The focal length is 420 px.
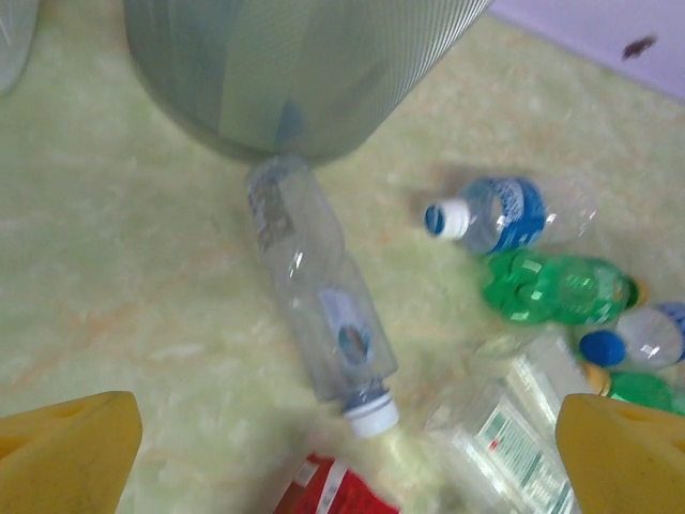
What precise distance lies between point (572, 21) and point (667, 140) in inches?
8.35

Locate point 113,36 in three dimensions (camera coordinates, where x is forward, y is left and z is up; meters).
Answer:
(0.306, 0.168, 0.162)

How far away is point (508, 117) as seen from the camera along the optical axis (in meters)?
0.460

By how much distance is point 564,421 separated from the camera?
9.2 cm

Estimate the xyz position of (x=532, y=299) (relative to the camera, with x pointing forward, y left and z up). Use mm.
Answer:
(319, -145, -32)

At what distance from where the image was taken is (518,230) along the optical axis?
0.327 metres

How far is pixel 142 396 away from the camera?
240 millimetres

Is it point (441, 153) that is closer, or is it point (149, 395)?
point (149, 395)

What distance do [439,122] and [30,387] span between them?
1.252ft

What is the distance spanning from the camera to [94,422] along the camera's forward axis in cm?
7.8

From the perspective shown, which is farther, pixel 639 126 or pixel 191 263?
pixel 639 126

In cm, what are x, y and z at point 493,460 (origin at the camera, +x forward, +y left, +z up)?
(24.9, -9.0, -12.2)

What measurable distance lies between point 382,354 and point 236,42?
7.70 inches

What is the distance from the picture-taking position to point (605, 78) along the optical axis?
57.2 centimetres

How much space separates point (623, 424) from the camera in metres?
0.074

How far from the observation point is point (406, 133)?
0.391 meters

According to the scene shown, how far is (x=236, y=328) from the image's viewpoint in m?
0.273

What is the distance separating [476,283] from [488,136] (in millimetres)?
168

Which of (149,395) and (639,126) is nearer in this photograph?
(149,395)

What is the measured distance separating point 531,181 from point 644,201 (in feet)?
0.882

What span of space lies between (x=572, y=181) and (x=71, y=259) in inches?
15.38

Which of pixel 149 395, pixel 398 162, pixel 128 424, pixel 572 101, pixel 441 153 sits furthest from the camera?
pixel 572 101

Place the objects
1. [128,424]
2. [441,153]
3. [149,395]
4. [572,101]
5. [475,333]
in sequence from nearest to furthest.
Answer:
[128,424] → [149,395] → [475,333] → [441,153] → [572,101]
